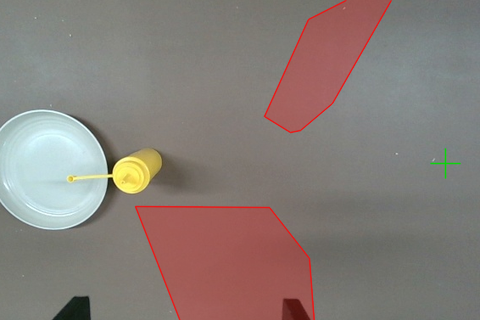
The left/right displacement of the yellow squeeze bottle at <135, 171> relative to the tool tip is 8.0 centimeters to the left.
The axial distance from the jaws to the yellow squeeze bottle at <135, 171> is 24.9 centimeters.
